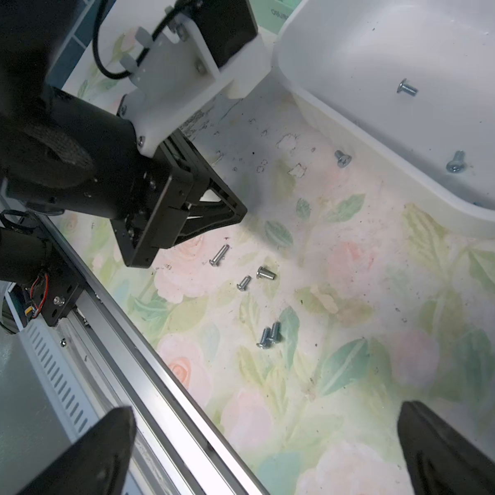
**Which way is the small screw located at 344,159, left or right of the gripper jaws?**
Should be right.

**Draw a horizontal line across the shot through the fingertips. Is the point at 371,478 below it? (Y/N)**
Y.

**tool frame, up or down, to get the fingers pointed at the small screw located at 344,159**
Shift up.

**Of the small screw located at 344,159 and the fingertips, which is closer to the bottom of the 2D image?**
The fingertips are nearer the bottom of the 2D image than the small screw located at 344,159.

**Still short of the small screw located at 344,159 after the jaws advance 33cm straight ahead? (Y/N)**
N.

